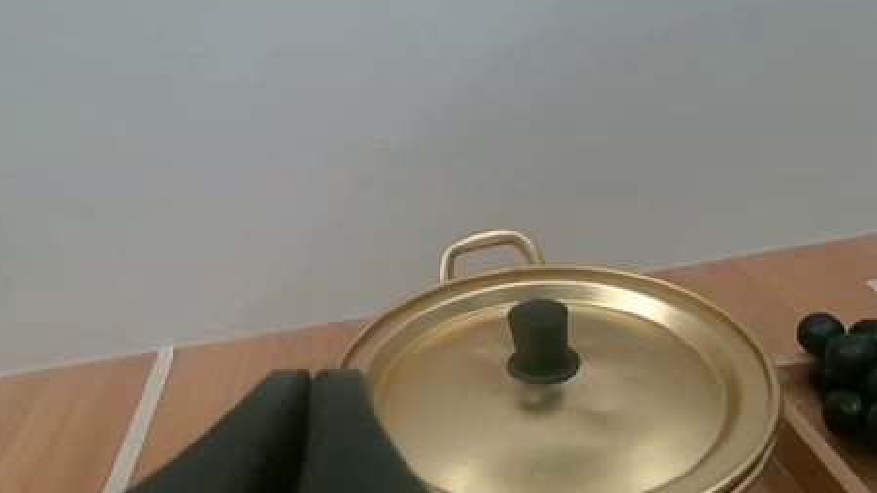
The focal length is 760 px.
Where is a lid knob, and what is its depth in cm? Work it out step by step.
Pixel: (542, 360)
Edge pixels: (544, 299), (544, 383)
Size in pixels = 383 - 299 = 84 px
True size ~ 3.2 cm
Depth = focal length * true size / size in pixels = 760 * 3.2 / 84 = 29.0 cm
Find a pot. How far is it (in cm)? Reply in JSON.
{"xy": [586, 412], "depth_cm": 27.1}
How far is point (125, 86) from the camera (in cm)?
44.5
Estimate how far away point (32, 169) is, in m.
0.461
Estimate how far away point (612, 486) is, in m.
0.244
